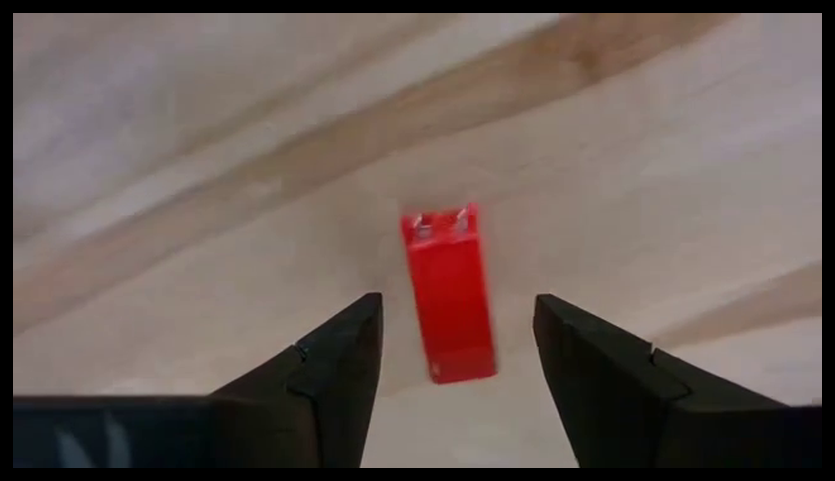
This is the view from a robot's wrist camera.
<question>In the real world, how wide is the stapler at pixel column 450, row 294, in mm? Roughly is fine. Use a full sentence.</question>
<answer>The breadth of the stapler at pixel column 450, row 294 is about 17 mm.</answer>
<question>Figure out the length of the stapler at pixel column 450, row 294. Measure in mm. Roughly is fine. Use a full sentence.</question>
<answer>The span of the stapler at pixel column 450, row 294 along its longest direction is 44 mm.</answer>
